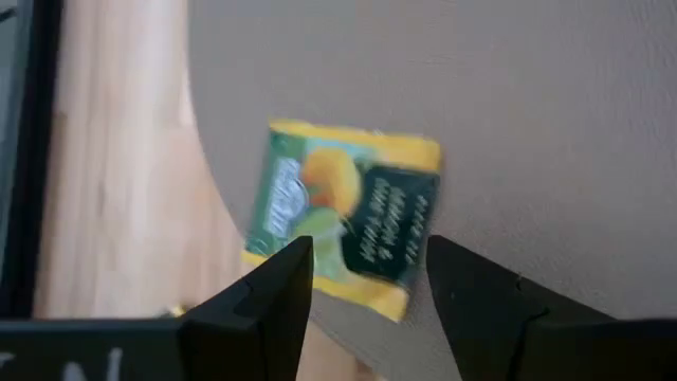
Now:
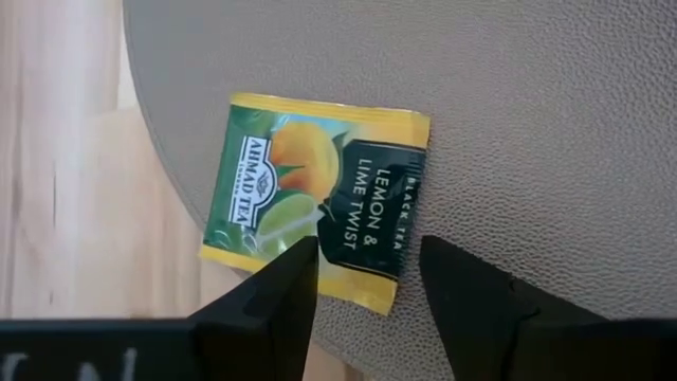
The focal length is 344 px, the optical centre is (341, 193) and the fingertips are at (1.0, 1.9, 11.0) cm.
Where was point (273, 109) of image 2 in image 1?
[306, 134]
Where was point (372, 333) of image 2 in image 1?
[385, 336]
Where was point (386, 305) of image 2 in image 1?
[398, 312]
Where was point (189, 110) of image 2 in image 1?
[237, 131]
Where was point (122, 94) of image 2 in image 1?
[183, 114]
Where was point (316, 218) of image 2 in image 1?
[340, 233]
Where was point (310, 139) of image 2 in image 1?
[337, 161]
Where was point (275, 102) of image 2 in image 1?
[308, 128]
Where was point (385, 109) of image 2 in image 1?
[402, 137]
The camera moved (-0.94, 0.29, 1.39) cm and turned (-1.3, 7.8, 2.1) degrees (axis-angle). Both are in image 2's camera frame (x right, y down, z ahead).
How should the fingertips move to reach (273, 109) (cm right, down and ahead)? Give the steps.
Same point in image 1: (306, 134)
Lens distortion: small
With the camera's turn undone = (306, 134) rotated by (1.3, -7.8, -2.1) degrees = (255, 127)
Parallax in x = 255 - 273 = -18 px
Pixels from centre = 255 - 341 = -86 px
Depth = (focal length × move right - pixels from centre × move ahead) / parallax = (344 × (-0.94) - (-86) × 1.39) / (-18) = (-323.36 - (-119.54)) / (-18) = -203.82 / (-18) = 11.3 cm
Right of the camera = (x - centre x) × depth / focal length = (273 - 341) × 11.3 / 344 = -2.2 cm
Down from the camera = (y - centre y) × depth / focal length = (109 - 193) × 11.3 / 344 = -2.8 cm
From the fingertips = (right, down, depth) - fingertips = (-2.2, -2.8, 11.3) - (1.0, 1.9, 11.0) = (-3.2, -4.7, 0.3) cm
Would the fingertips close on that exact spot? no
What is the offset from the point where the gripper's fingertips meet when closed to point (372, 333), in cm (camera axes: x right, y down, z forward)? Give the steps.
Same point in image 1: (385, 336)
Lens distortion: small
With the camera's turn undone = (385, 336) rotated by (1.3, -7.8, -2.1) degrees = (343, 325)
Parallax in x = 343 - 372 = -29 px
Pixels from centre = 343 - 341 = 2 px
Depth = (focal length × move right - pixels from centre × move ahead) / parallax = (344 × (-0.94) - 2 × 1.39) / (-29) = (-323.36 - 2.78) / (-29) = -326.14 / (-29) = 11.2 cm
Right of the camera = (x - centre x) × depth / focal length = (372 - 341) × 11.2 / 344 = 1.0 cm
Down from the camera = (y - centre y) × depth / focal length = (333 - 193) × 11.2 / 344 = 4.6 cm
From the fingertips = (right, down, depth) - fingertips = (1.0, 4.6, 11.2) - (1.0, 1.9, 11.0) = (0.0, 2.7, 0.2) cm
Would the fingertips close on that exact spot? no
